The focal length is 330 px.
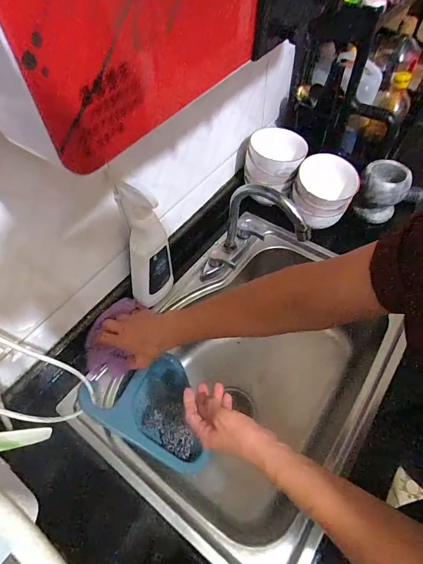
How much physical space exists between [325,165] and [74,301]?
56.5 cm

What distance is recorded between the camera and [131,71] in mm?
179

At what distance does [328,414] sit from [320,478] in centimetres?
29.3

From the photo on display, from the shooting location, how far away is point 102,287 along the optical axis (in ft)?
1.95

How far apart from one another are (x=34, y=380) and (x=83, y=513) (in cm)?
22.3

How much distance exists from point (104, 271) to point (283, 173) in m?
0.42

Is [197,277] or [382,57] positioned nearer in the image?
[197,277]

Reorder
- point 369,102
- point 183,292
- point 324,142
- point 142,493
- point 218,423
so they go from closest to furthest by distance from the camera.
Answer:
point 218,423 → point 142,493 → point 183,292 → point 369,102 → point 324,142

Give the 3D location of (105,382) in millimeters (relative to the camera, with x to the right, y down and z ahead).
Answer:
(-182, 172, 569)

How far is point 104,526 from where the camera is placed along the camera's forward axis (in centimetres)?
44.6

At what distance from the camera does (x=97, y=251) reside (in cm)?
55.5

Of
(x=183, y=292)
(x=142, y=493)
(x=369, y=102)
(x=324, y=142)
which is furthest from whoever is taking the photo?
(x=324, y=142)

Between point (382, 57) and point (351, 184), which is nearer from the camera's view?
point (351, 184)

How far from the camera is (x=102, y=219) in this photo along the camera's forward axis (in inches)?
20.85

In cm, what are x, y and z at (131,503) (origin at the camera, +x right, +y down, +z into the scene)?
(-11.5, 31.5, 47.1)

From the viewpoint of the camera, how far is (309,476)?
1.197 feet

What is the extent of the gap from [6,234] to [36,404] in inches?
12.05

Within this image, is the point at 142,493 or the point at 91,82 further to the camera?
the point at 142,493

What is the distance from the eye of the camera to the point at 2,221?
39.5cm

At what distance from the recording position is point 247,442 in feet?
1.31

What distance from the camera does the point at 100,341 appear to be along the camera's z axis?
0.58 meters

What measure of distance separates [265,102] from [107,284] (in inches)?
21.26

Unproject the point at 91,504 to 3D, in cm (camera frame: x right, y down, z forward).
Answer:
(-16.6, 30.8, 45.7)
